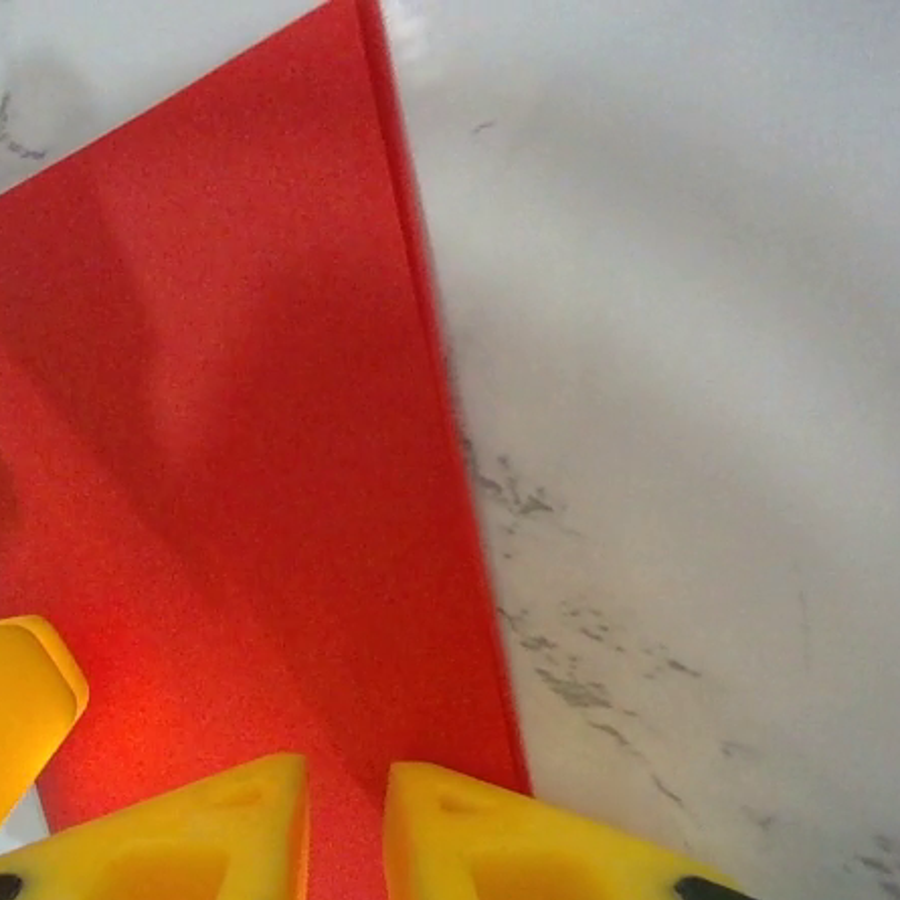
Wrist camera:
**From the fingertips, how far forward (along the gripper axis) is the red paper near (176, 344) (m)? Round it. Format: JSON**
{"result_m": 0.03}

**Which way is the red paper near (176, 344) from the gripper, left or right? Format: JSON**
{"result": "left"}

